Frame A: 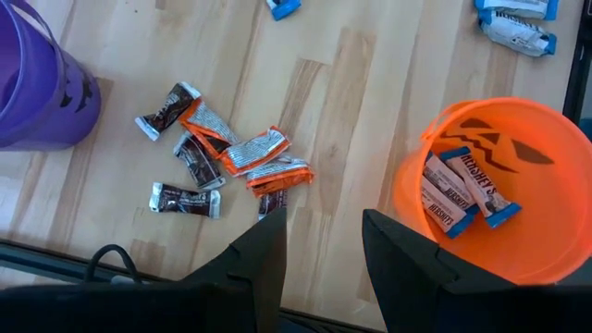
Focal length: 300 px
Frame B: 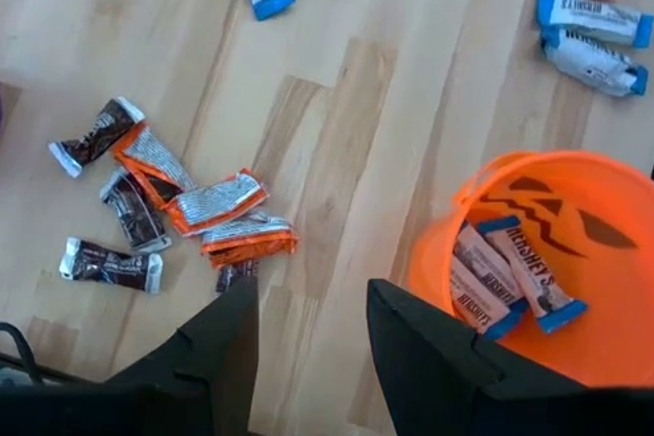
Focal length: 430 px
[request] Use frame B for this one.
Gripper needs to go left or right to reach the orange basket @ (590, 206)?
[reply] Right.
